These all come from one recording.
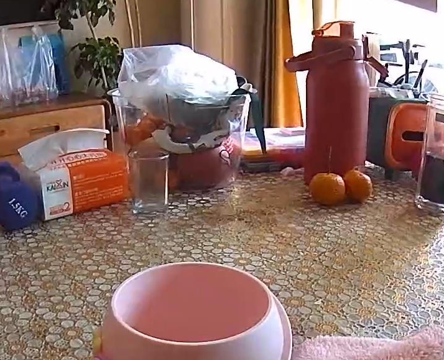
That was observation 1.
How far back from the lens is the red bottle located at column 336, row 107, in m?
Looks like 0.702 m.
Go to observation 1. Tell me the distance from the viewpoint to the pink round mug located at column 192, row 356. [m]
Approximately 0.194 m.
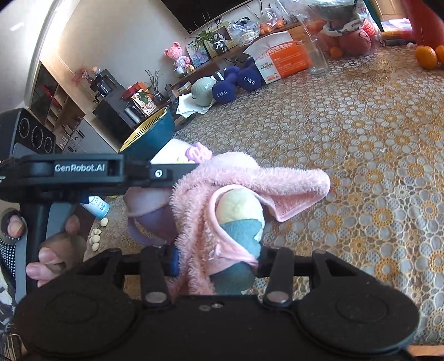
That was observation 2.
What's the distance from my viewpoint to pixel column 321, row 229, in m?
I'd estimate 0.168 m.
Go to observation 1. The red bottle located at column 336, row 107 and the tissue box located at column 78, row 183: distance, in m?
Roughly 0.396 m in a straight line.
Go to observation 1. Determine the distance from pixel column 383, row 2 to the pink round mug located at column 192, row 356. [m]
Just about 2.394 m.
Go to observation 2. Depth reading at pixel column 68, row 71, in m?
Depth: 2.207 m.
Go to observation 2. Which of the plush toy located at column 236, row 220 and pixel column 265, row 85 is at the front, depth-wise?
It's the plush toy located at column 236, row 220.
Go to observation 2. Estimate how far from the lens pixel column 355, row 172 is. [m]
Looks like 0.180 m.
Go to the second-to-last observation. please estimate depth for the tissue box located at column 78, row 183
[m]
Somewhere near 0.609 m.
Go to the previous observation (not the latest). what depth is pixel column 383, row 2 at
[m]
Somewhere near 2.188 m.
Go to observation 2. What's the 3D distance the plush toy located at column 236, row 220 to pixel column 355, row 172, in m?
I'd say 0.157 m.
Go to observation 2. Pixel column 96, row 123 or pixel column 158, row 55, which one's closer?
Pixel column 158, row 55 sits closer.
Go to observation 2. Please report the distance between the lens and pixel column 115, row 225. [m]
Pixel column 115, row 225 sits about 0.427 m away.
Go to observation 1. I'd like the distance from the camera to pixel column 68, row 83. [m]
Its depth is about 1.977 m.
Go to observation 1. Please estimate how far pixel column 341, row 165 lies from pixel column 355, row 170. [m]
About 0.029 m.
